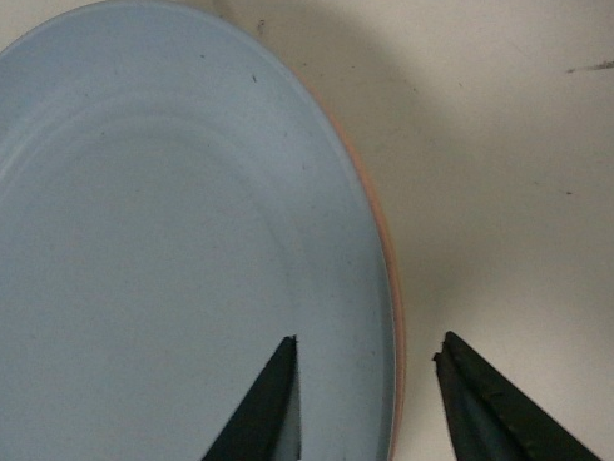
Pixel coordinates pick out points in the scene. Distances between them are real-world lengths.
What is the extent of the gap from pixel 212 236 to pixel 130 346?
0.055 meters

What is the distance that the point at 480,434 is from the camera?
7.1 cm

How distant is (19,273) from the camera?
0.706 ft

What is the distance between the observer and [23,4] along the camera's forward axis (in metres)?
0.247

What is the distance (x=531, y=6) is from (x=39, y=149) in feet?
0.629

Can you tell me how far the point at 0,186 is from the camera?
0.213m

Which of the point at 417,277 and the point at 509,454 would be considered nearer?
the point at 509,454

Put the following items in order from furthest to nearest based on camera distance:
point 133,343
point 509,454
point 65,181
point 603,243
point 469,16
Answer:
point 65,181
point 133,343
point 469,16
point 603,243
point 509,454

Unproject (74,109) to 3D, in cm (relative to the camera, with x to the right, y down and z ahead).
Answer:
(-9.2, -4.8, 19.7)

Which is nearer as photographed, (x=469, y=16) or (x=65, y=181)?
(x=469, y=16)

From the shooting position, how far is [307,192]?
0.153 meters

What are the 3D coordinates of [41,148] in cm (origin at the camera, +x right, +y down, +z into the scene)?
(-11.1, -3.4, 20.7)

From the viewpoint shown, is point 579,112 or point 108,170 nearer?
point 579,112

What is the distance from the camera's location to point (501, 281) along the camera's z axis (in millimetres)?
146

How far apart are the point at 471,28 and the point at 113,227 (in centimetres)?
14.8

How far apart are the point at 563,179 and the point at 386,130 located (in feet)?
0.183

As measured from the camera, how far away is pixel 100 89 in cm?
19.0

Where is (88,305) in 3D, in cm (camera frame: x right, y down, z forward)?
(-8.7, 3.0, 19.9)

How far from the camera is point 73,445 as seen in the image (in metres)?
0.196

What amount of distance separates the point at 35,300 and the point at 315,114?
0.150m

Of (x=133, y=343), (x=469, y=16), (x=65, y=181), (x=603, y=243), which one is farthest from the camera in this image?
(x=65, y=181)

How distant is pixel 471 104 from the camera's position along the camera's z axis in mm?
155
